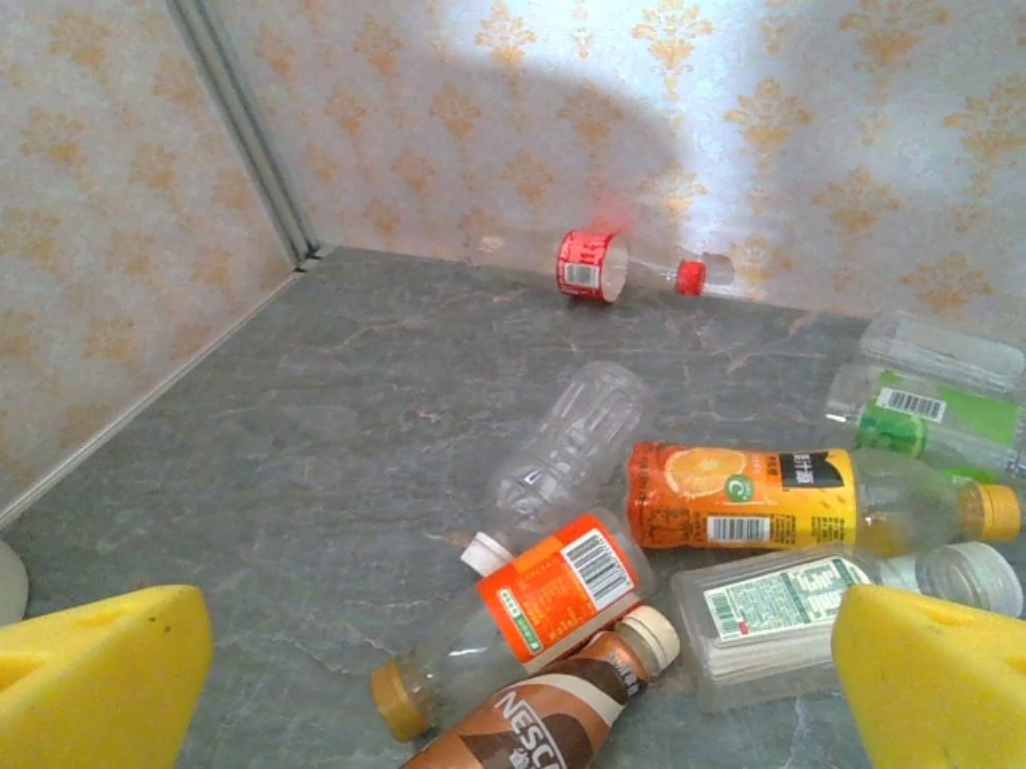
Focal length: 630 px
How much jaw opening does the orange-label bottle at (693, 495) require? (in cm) 5.4 cm
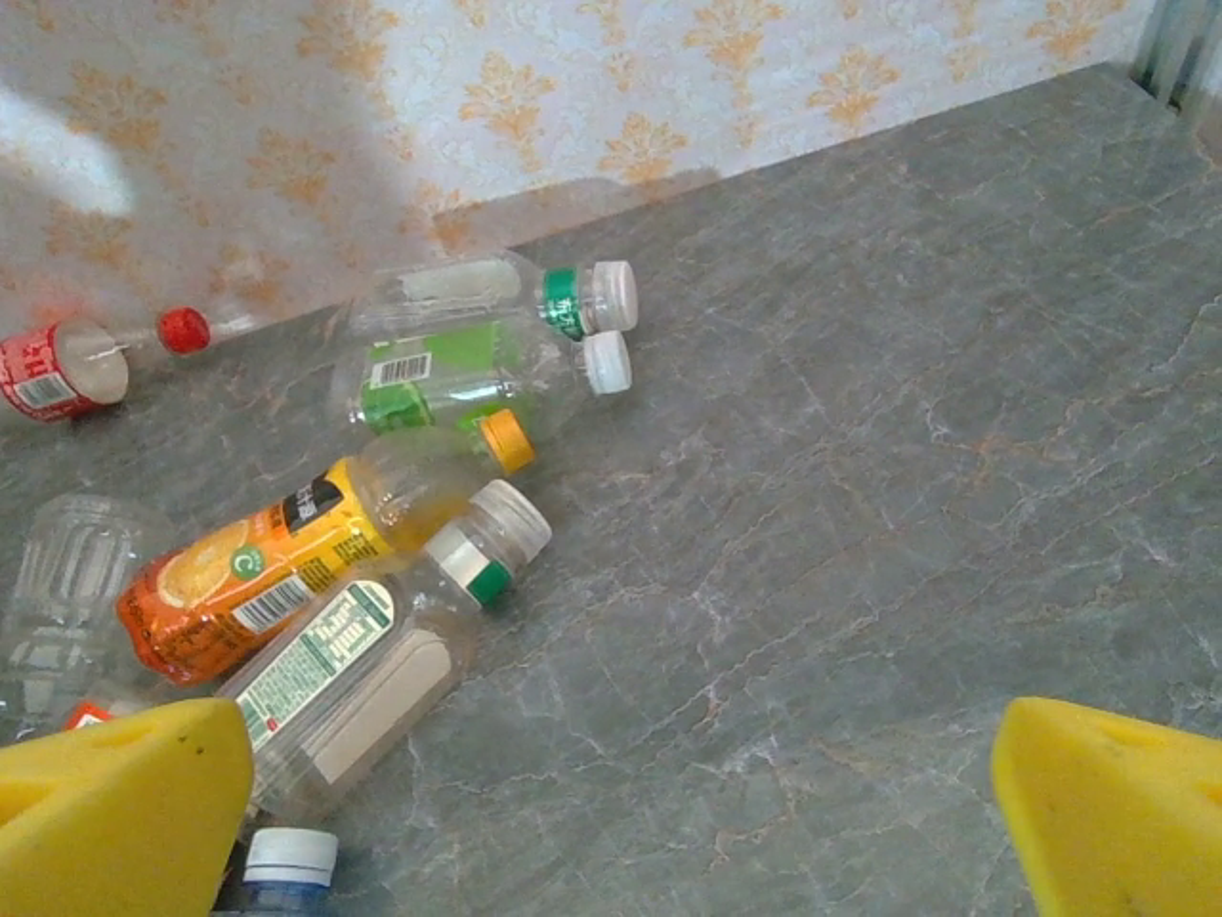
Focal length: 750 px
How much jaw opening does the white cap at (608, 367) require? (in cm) 2.4 cm
